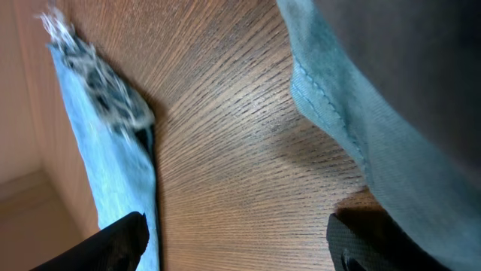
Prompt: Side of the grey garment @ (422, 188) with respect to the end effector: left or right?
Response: right

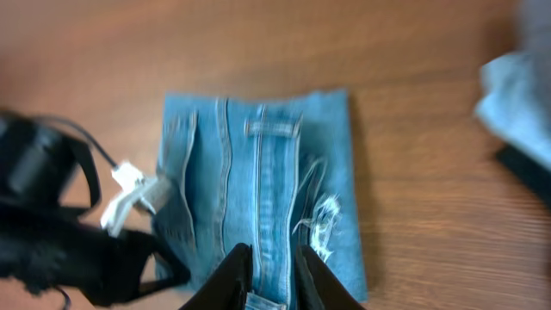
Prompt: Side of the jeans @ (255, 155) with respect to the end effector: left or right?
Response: left

